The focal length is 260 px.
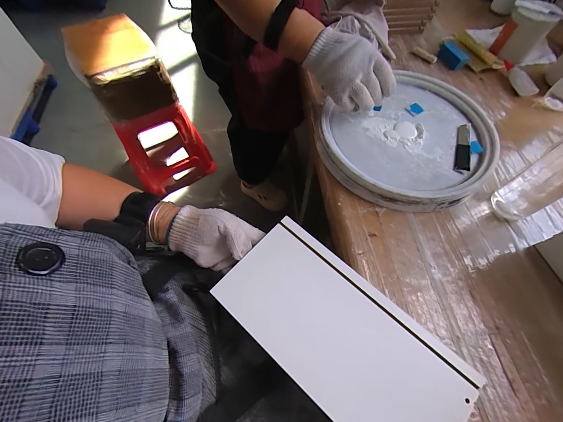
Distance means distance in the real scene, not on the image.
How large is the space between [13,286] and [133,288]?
0.261 feet

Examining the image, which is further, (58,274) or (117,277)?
(117,277)

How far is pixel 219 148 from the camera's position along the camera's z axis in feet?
5.054

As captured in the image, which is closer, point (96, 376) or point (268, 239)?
point (96, 376)

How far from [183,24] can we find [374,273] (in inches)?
96.28

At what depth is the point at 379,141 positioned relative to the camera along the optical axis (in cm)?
44.7

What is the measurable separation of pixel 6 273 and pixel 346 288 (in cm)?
30.7

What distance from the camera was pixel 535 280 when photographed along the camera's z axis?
0.353 metres

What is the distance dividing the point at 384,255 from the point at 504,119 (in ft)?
1.442

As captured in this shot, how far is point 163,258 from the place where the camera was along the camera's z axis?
397 mm

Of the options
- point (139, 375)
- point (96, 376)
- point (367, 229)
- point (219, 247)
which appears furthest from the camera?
point (367, 229)

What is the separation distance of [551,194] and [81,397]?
52.0 cm

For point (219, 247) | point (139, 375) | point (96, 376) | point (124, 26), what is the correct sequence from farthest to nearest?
point (124, 26), point (219, 247), point (139, 375), point (96, 376)

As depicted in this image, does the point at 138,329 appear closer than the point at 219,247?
Yes

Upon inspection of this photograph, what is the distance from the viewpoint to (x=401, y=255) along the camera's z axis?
1.197 feet

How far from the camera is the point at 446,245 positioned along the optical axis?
0.376m

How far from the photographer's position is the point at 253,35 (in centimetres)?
42.8

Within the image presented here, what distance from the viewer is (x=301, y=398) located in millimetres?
342

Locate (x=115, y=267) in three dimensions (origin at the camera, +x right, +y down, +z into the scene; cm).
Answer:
(-13.8, 4.7, 21.3)

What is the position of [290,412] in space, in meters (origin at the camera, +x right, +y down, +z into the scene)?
(0.012, 0.266, 0.338)

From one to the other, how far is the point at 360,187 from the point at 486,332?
244mm

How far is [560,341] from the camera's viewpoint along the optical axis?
31.5 cm

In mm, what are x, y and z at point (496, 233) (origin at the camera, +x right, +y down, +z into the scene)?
(328, 35, 391)
